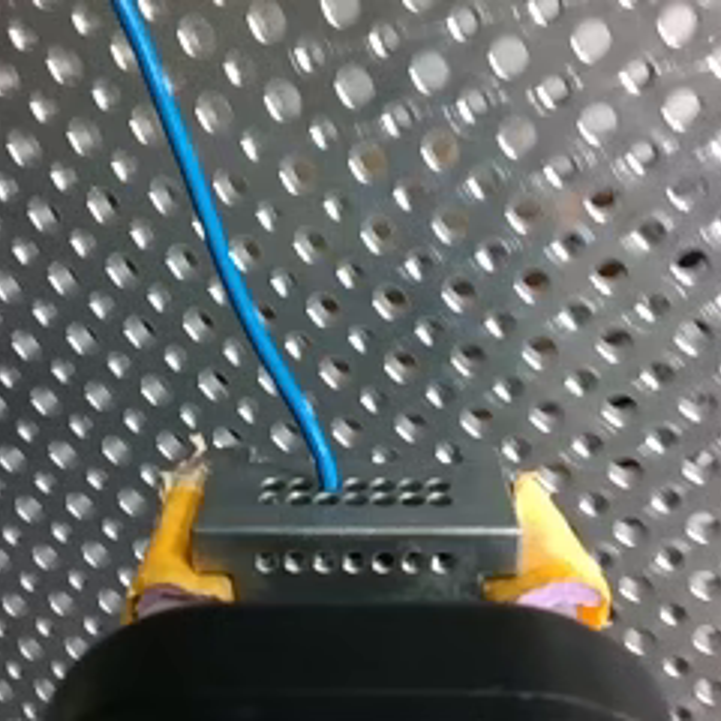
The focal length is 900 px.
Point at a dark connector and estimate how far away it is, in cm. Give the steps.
Location: (358, 512)
Opposite edges: (193, 525), (515, 525)
Span in pixels = 515 - 193 = 322 px
Real span ≈ 4.0 cm
Depth = focal length × real span / span in pixels = 900 × 4.0 / 322 = 11.2 cm
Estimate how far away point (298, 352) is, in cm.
27.3
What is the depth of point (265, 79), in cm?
24.2
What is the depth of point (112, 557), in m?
0.318
